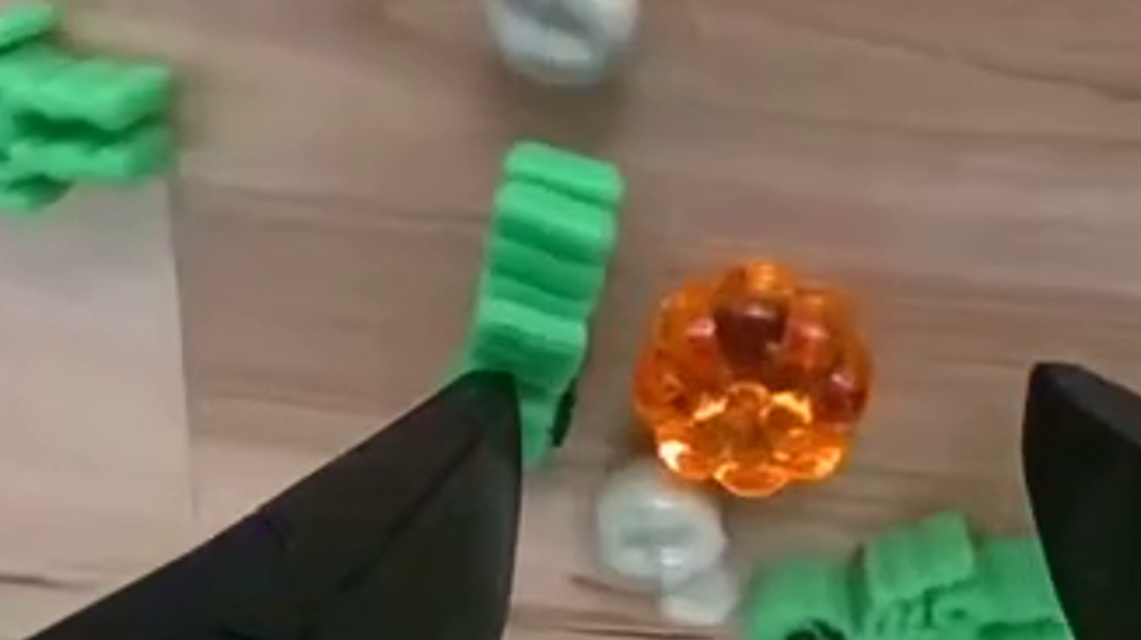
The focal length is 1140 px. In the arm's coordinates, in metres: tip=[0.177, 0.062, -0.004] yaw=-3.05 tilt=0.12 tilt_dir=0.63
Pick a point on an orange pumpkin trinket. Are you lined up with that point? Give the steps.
Orange pumpkin trinket: pixel (747, 375)
Spot straight below the gripper: (792, 408)
Error right in the picture ≈ -0.005 m
Error up in the picture ≈ 0.004 m
Picture right, in the arm's axes = (cos(yaw), sin(yaw)) = (cos(-3.05), sin(-3.05)) = (-0.996, -0.091)
Picture up, in the arm's axes = (-sin(yaw), cos(yaw)) = (0.091, -0.996)
Move = error right * picture right + error up * picture up = -0.005 * (-0.996, -0.091) + 0.004 * (0.091, -0.996) = (0.005, -0.004) m
Goal = tip + move = (0.177, 0.062) + (0.005, -0.004) = (0.182, 0.058) m
Distance to move = sqrt(0.005^2 + (-0.004)^2) = 0.006 m
Lined up (within 0.02 m)? 0.006 < 0.02, so yes
